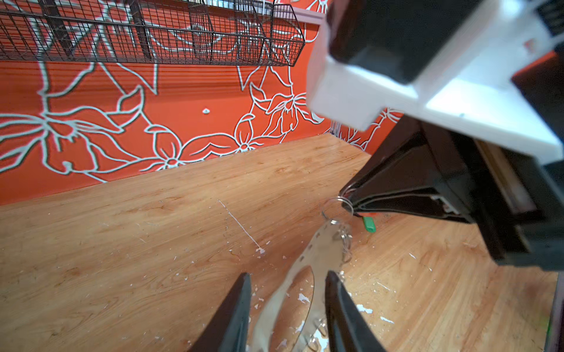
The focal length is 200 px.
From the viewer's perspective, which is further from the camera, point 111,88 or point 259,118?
point 259,118

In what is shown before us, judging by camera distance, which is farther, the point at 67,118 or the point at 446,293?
the point at 67,118

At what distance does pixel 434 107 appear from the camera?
0.063 metres

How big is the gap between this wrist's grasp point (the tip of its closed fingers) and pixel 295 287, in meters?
0.266

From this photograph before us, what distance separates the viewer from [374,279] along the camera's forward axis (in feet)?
1.148

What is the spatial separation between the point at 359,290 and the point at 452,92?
347mm

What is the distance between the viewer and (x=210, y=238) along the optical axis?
0.389 m

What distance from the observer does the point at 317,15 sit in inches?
25.16

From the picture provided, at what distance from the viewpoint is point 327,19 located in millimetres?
65

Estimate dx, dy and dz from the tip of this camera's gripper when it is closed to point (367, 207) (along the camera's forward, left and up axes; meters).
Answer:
(0.059, -0.064, 0.023)

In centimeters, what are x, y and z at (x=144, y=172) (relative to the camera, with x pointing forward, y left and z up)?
(56.5, 40.2, -0.6)

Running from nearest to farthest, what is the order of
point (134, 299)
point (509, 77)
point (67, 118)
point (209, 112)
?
point (509, 77), point (134, 299), point (67, 118), point (209, 112)

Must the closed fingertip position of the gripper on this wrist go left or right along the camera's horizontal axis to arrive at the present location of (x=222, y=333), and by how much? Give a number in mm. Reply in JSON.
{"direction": "left", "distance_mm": 20}

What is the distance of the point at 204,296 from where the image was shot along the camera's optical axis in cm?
30.4

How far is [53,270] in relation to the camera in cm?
31.6

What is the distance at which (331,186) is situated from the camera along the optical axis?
0.569 metres

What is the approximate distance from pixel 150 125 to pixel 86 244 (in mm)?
293

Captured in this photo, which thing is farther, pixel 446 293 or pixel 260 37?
pixel 260 37

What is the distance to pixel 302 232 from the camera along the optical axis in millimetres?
422

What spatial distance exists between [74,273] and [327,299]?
43.0 centimetres

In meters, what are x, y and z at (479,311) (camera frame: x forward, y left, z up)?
(0.319, -0.314, -0.215)

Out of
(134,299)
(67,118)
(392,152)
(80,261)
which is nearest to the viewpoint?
(392,152)

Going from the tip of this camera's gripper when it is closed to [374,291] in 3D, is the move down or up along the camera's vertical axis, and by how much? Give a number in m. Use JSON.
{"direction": "down", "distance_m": 0.141}

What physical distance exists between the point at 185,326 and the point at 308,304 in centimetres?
17.7

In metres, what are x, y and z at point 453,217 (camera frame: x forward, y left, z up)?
(0.123, -0.104, -0.028)

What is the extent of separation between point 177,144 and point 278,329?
521 mm

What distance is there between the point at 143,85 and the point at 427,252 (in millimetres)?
735
